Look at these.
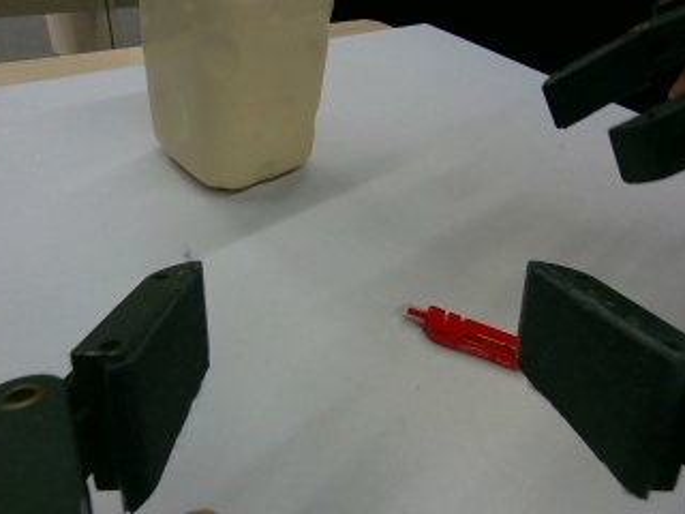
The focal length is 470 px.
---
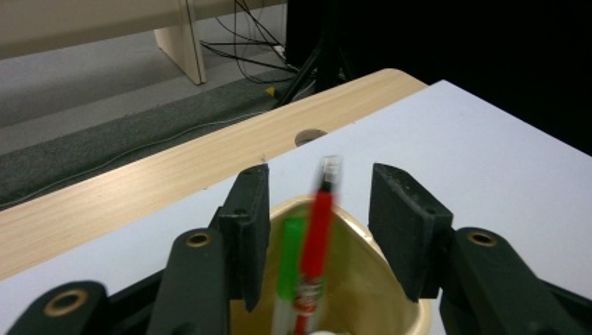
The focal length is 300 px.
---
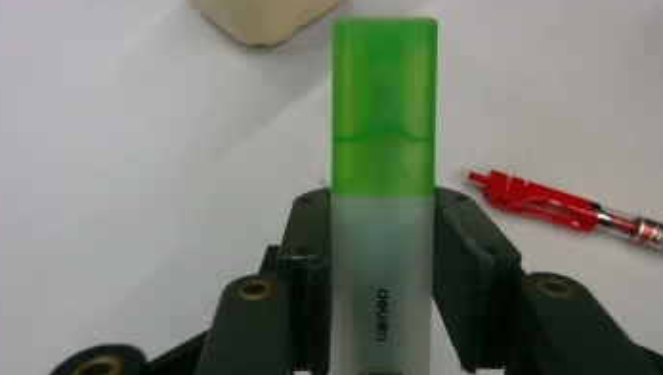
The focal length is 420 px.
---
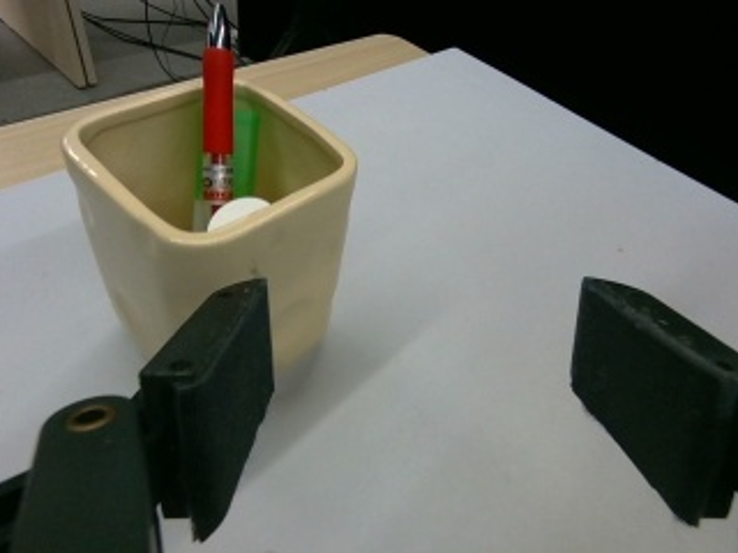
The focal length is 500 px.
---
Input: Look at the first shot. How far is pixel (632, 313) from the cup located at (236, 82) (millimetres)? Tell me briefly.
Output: Looks like 203 millimetres.
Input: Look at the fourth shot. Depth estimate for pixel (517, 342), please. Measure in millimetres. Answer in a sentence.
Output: It's roughly 290 millimetres from the lens.
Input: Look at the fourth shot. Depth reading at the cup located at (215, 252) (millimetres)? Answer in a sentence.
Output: The cup located at (215, 252) sits about 154 millimetres away.
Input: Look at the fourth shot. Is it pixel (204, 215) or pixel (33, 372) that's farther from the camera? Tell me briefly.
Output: Pixel (33, 372), I'd say.
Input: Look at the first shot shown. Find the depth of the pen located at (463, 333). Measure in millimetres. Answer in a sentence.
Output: Its depth is about 218 millimetres.
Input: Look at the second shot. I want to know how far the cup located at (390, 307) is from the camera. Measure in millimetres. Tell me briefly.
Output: Close to 141 millimetres.
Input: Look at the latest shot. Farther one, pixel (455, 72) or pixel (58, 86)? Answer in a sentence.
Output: The farther one is pixel (58, 86).
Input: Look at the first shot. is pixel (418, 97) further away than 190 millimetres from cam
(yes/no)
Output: Yes
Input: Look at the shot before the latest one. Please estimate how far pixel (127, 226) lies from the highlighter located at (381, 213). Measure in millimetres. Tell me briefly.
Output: Straight line: 151 millimetres.
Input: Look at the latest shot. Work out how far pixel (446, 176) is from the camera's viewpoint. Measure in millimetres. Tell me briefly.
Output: 392 millimetres or so.
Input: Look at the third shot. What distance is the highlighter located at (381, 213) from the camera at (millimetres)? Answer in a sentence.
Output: The highlighter located at (381, 213) sits about 84 millimetres away.
